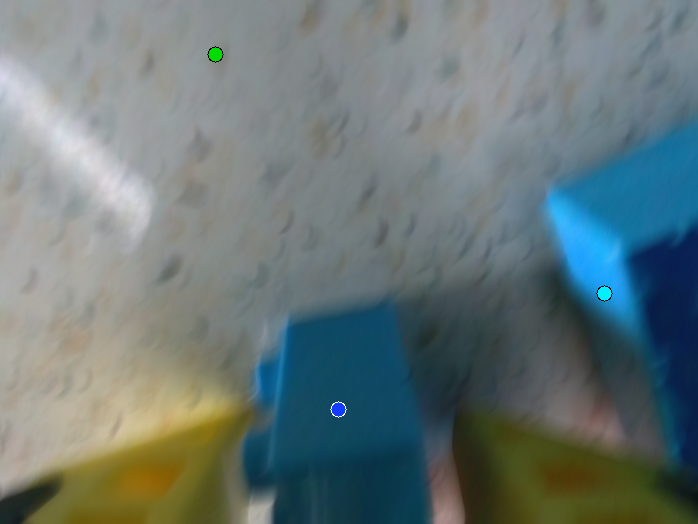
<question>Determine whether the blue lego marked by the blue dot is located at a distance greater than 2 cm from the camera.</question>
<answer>yes</answer>
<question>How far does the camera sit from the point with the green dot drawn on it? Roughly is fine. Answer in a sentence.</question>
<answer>The point with the green dot drawn on it sits 6 cm from the camera.</answer>
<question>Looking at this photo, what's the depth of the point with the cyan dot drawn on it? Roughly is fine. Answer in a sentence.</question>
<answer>The point with the cyan dot drawn on it sits 6 cm from the camera.</answer>
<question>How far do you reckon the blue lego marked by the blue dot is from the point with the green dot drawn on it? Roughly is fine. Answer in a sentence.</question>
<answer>Straight-line distance, the blue lego marked by the blue dot to the point with the green dot drawn on it: 5 cm.</answer>
